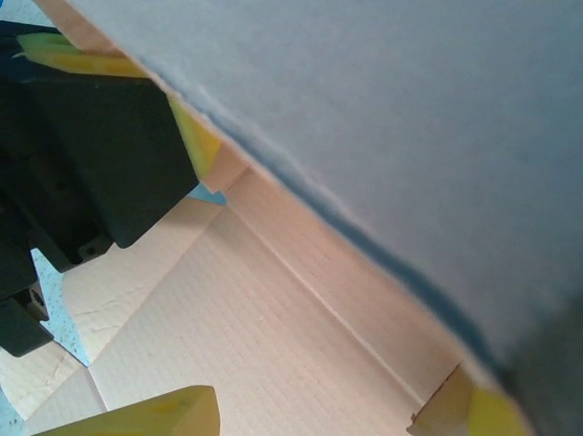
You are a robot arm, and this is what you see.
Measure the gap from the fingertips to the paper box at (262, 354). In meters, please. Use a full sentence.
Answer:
The paper box at (262, 354) is located 0.076 meters from the end effector's fingertips.
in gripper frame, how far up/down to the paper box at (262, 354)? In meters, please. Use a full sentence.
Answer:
The up/down offset of the paper box at (262, 354) from the tool axis, in the gripper's frame, is 0.035 meters down.
